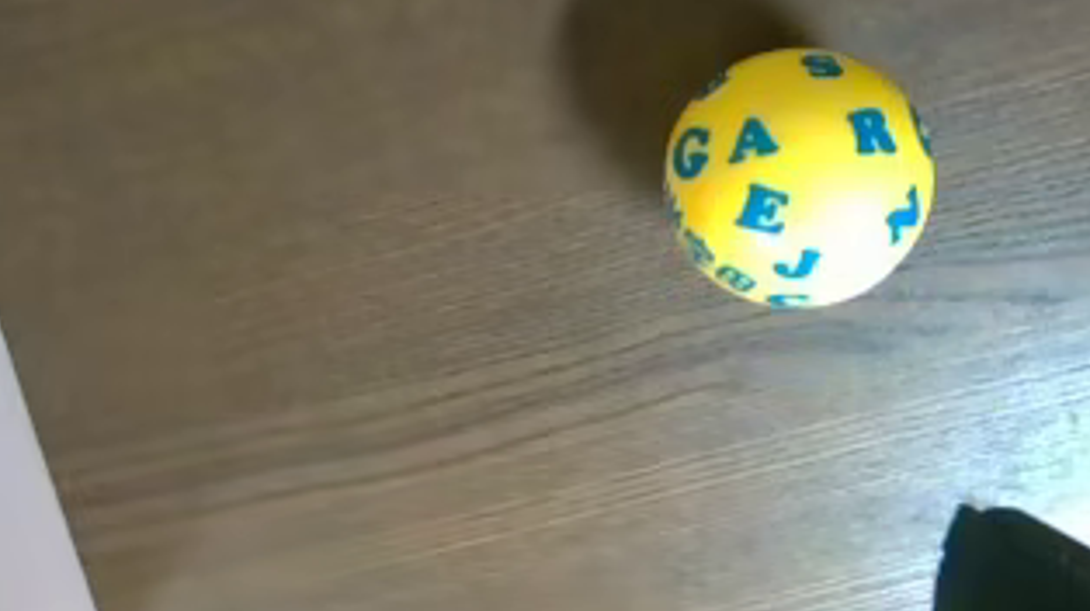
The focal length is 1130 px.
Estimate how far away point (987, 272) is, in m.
0.325
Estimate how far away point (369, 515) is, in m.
0.350
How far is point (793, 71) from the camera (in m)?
0.274
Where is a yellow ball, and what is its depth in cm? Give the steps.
Position in the image: (796, 144)
Endpoints: (668, 178), (932, 178)
Size in the image = 932 - 668 = 264 px
Actual size ≈ 6.2 cm
Depth = focal length · actual size / size in the image = 1130 · 6.2 / 264 = 26.5 cm
